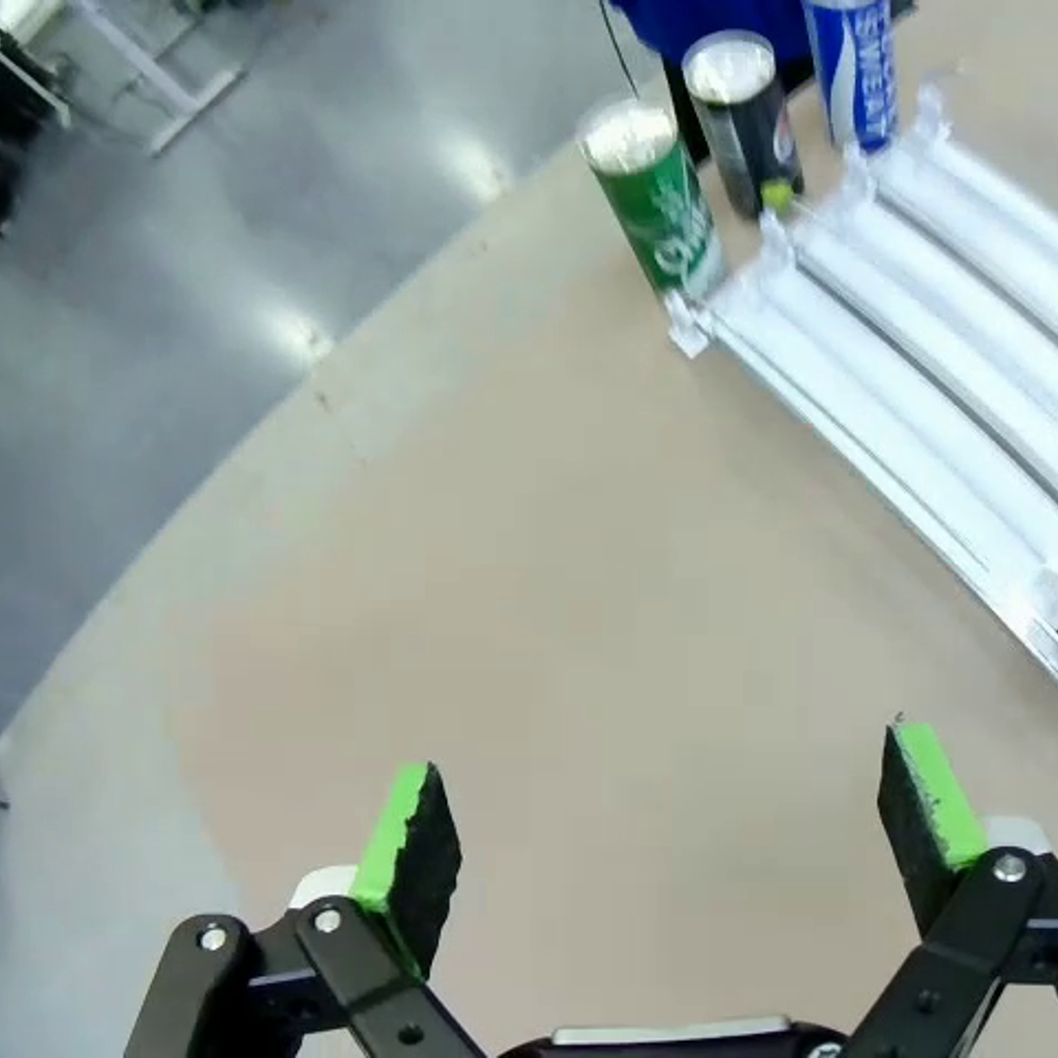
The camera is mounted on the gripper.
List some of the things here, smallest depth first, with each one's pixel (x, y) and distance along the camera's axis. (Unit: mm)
- green soda can: [631, 146], 375 mm
- blue soda can: [851, 40], 383 mm
- black soda can: [730, 78], 387 mm

